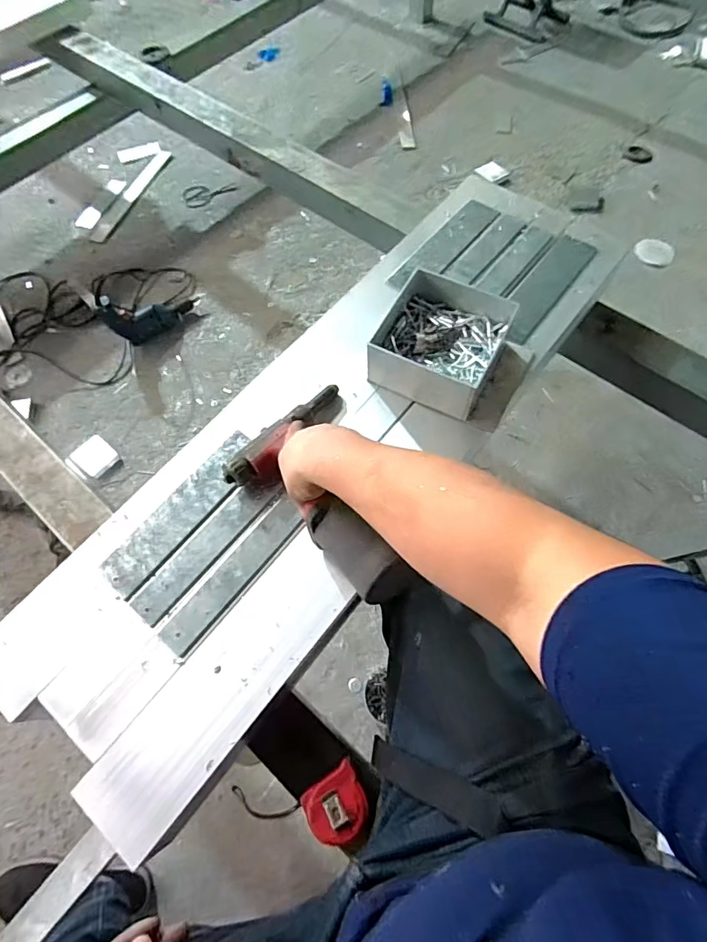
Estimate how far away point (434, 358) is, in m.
0.626
